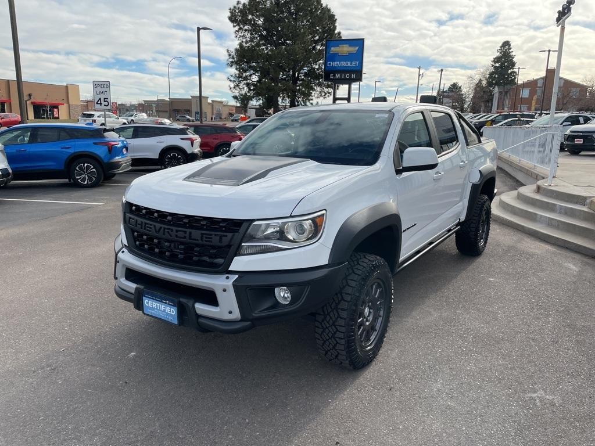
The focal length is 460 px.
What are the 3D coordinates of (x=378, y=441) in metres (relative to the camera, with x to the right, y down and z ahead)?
(0.44, 1.18, 2.49)

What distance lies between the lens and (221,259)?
266 cm

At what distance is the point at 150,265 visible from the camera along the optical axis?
2.92 m

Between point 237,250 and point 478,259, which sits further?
point 478,259

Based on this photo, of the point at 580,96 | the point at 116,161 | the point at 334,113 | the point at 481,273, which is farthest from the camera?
the point at 580,96

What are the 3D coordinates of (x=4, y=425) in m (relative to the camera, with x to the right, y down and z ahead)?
(-1.65, 1.14, 2.60)

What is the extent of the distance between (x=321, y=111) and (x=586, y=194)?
5.01 m

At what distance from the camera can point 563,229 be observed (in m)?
6.60

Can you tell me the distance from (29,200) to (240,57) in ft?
87.5

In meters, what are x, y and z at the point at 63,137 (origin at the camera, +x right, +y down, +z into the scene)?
(-5.81, -2.12, 11.42)

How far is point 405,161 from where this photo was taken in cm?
341

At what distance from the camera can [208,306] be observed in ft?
8.78

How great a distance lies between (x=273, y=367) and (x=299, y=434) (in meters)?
0.71

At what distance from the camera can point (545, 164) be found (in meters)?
10.2

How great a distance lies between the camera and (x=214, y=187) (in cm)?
290

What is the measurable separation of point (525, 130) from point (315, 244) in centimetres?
1241

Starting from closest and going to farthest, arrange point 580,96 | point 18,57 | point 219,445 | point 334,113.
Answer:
point 219,445 → point 334,113 → point 18,57 → point 580,96

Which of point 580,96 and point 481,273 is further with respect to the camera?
point 580,96

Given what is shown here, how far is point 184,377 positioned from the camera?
10.2 feet

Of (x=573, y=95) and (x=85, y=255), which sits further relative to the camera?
(x=573, y=95)

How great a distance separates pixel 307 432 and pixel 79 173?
1074 cm

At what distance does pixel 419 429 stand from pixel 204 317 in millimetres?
1372

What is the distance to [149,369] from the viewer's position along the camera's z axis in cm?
318
